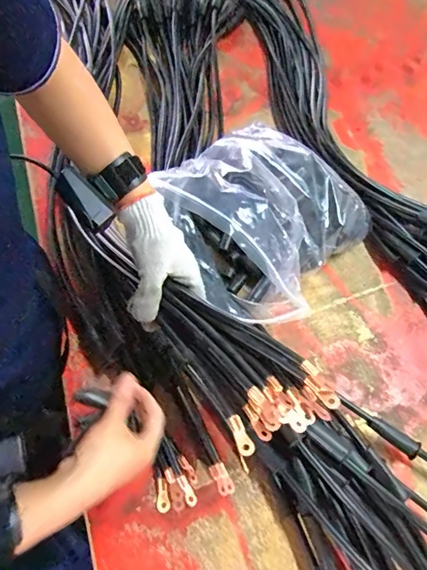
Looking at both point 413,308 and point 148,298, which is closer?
point 148,298

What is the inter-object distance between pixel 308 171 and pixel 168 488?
0.462 metres

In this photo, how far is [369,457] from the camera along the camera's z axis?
1.534 ft

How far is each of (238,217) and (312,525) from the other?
0.364 meters

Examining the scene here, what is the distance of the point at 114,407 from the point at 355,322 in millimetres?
367

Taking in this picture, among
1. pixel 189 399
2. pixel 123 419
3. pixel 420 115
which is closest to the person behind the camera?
pixel 123 419

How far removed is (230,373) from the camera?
1.319ft

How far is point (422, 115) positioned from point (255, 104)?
0.336 meters

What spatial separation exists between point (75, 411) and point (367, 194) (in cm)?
53.5

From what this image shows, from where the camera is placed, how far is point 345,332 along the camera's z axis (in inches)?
23.46

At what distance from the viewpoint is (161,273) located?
455 mm

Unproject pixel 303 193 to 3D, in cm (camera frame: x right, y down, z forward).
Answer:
(12.5, -12.7, 57.1)

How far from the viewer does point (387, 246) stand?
0.637 meters

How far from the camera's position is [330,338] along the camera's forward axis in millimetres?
592

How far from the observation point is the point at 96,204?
17.22 inches

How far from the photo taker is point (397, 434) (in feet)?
1.639

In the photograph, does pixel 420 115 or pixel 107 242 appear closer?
pixel 107 242

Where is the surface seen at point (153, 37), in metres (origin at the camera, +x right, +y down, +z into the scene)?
(-0.126, -0.520, 0.867)

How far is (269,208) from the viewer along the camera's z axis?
1.566 feet

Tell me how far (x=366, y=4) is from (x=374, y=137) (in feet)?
1.508

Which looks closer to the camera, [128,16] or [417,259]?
[417,259]

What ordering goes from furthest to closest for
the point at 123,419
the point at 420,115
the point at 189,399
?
the point at 420,115, the point at 189,399, the point at 123,419

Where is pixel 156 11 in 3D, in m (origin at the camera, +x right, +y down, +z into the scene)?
(-0.121, -0.583, 0.879)
